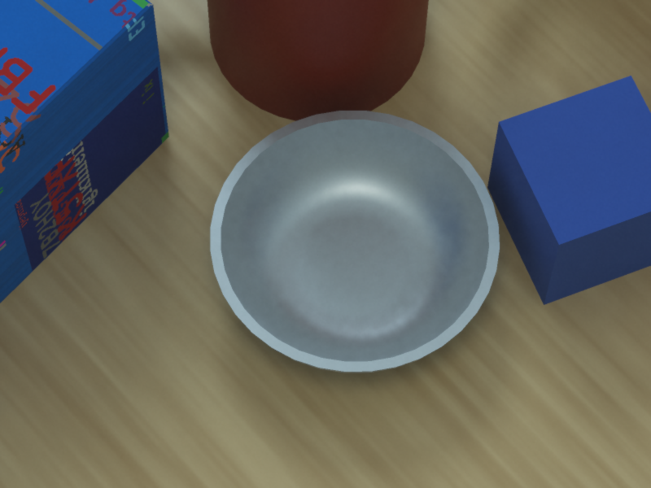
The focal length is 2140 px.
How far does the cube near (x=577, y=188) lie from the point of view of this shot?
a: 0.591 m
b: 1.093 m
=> a
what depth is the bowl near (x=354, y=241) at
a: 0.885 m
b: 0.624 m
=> b
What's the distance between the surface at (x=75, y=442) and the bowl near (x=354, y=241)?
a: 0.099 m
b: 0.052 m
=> a
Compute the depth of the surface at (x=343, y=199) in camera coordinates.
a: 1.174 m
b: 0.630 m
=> b
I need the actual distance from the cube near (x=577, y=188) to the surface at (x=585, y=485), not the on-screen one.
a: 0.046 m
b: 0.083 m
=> b
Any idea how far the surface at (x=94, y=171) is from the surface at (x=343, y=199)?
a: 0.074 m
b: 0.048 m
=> a
